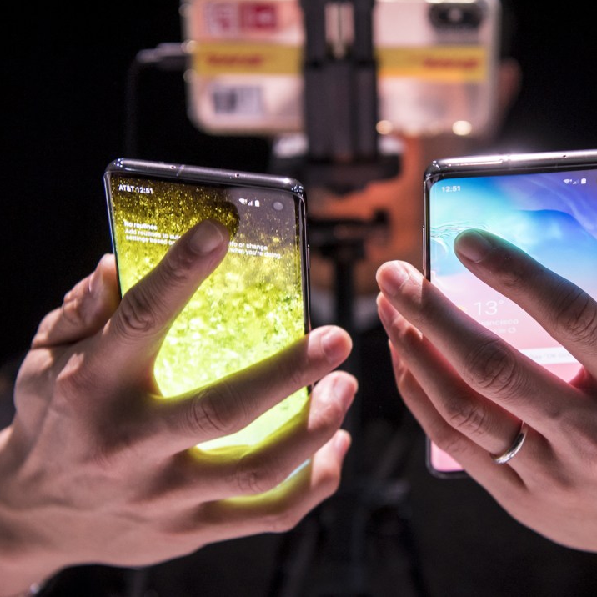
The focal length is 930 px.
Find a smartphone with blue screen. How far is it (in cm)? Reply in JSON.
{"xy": [545, 228], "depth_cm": 31.9}
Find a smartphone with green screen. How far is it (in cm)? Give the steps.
Location: (234, 288)
Edge pixels: (177, 166), (278, 428)
Apparent size = √((278 - 177)² + (428 - 166)²) = 281 px
Actual size ≈ 9.8 cm
Depth = focal length · actual size / apparent size = 930 · 9.8 / 281 = 32.4 cm
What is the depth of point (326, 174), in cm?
39.8
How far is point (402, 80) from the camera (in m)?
0.413
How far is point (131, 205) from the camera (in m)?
0.323
